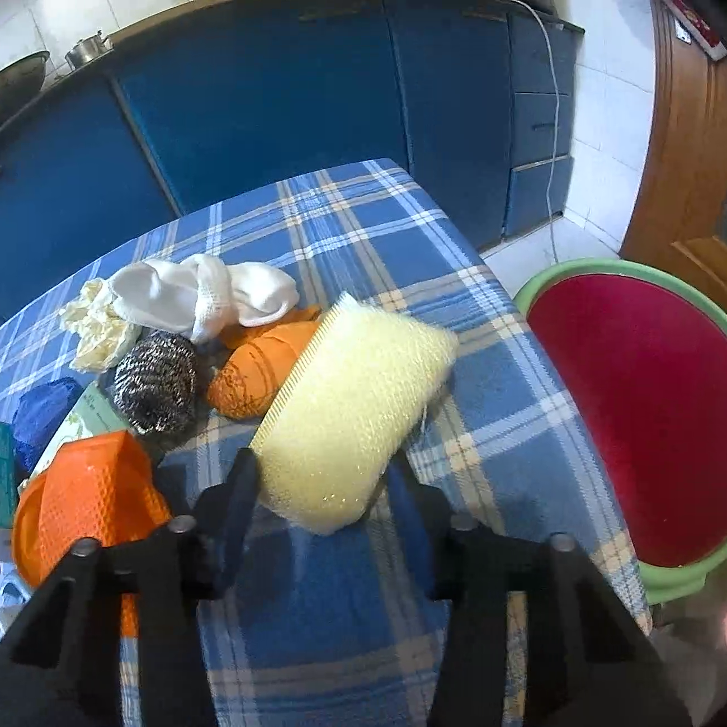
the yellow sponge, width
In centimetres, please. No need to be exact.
5 centimetres.
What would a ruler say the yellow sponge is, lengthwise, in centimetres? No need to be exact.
9 centimetres.
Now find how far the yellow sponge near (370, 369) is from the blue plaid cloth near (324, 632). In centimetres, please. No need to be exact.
10 centimetres.
